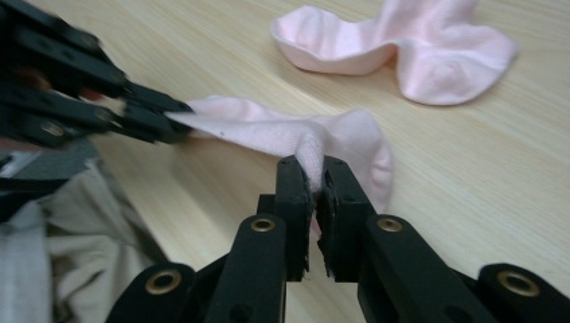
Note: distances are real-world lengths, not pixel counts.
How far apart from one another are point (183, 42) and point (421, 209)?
0.797 feet

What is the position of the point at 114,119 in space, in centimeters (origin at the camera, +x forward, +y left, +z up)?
(16.0, 9.3, 2.3)

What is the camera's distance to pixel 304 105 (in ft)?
0.679

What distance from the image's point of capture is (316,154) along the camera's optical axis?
10.8 centimetres

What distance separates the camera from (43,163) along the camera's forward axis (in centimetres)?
108.2

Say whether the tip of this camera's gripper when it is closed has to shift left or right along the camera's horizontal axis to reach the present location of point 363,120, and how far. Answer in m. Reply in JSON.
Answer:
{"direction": "right", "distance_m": 0.038}

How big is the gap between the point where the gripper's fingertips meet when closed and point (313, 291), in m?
0.072

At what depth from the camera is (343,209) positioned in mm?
75

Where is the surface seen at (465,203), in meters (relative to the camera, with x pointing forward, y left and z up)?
(0.155, -0.097, -0.023)

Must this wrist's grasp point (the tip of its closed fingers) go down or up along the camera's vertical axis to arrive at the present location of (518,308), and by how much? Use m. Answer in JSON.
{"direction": "down", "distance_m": 0.019}

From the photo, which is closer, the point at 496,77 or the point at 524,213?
the point at 524,213

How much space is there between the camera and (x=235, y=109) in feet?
0.671

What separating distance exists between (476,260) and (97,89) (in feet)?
0.731

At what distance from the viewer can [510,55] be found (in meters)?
0.189

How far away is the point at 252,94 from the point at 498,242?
17.7 cm

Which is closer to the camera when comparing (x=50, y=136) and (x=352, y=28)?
(x=50, y=136)

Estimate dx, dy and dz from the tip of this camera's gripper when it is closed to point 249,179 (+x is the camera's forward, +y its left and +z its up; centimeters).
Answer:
(7.6, 3.1, -0.5)

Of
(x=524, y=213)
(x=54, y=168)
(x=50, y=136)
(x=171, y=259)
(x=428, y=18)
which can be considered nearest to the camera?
(x=50, y=136)

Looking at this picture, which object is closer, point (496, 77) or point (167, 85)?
point (496, 77)

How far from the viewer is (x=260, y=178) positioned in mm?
187

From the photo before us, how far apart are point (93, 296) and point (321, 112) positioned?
8.56 inches

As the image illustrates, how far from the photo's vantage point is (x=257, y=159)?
0.194 metres

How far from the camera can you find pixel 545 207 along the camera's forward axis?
0.147 metres

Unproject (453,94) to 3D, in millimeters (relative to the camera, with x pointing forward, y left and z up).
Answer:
(180, -105, 41)

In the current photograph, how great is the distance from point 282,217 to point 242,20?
0.241 metres

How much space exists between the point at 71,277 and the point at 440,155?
281mm

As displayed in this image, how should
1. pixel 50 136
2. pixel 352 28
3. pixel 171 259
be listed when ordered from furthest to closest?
pixel 352 28 > pixel 171 259 > pixel 50 136
